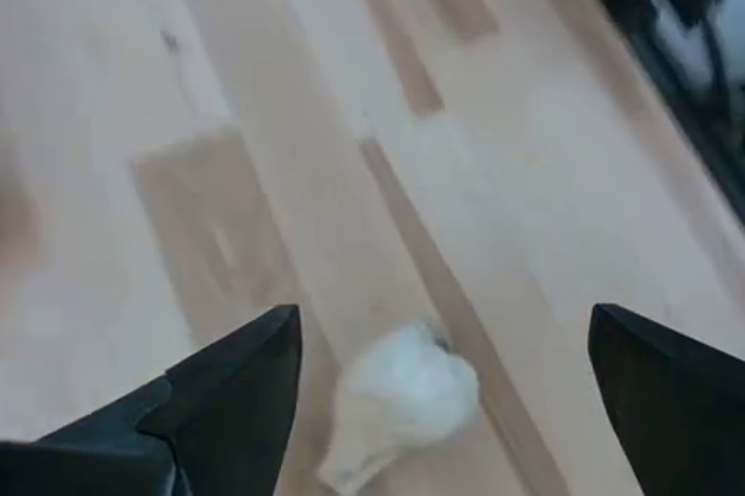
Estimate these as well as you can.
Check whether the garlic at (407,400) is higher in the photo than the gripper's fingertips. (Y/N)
N
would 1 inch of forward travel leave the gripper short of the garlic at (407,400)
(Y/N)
Y
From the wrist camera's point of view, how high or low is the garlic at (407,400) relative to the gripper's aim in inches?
2.0 inches down
